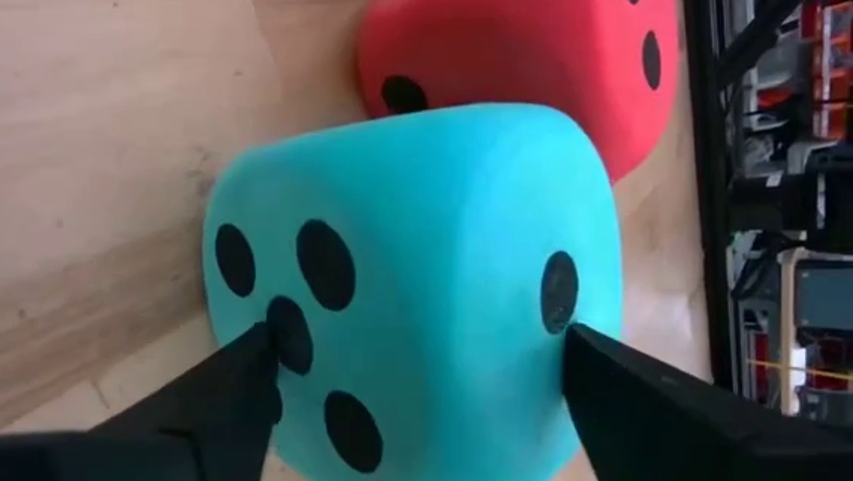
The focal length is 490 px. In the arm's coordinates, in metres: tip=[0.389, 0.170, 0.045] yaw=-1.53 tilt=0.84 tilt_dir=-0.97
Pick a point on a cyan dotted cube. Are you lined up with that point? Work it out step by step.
Cyan dotted cube: pixel (434, 291)
Going straight down, the gripper lands at: (422, 343)
Offset right in the image ≈ -0.022 m, ignoring height (the point only appears right of the landing spot because of the viewpoint)
Offset up in the image ≈ 0.012 m
Image right, in the arm's axes = (cos(yaw), sin(yaw)) = (cos(-1.53), sin(-1.53)) = (0.041, -0.999)
Image up, in the arm's axes = (-sin(yaw), cos(yaw)) = (0.999, 0.041)
Move = offset right · image right + offset up · image up = -0.022 · (0.041, -0.999) + 0.012 · (0.999, 0.041) = (0.011, 0.022) m
New position = tip + move = (0.389, 0.170) + (0.011, 0.022) = (0.400, 0.192) m
Length of the move = √(0.011² + 0.022²) = 0.025 m
Lined up (within 0.02 m)? 0.025 ≥ 0.02, so no
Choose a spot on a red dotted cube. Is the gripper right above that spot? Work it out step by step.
Red dotted cube: pixel (524, 57)
Going straight down, the gripper lands at: (422, 343)
Offset right in the image ≈ 0.037 m
Offset up in the image ≈ 0.077 m
Image right, in the arm's axes = (cos(yaw), sin(yaw)) = (cos(-1.53), sin(-1.53)) = (0.041, -0.999)
Image up, in the arm's axes = (-sin(yaw), cos(yaw)) = (0.999, 0.041)
Move = offset right · image right + offset up · image up = 0.037 · (0.041, -0.999) + 0.077 · (0.999, 0.041) = (0.078, -0.034) m
New position = tip + move = (0.389, 0.170) + (0.078, -0.034) = (0.467, 0.136) m
Length of the move = √(0.078² + (-0.034)²) = 0.085 m
Lined up (within 0.02 m)? 0.085 ≥ 0.02, so no
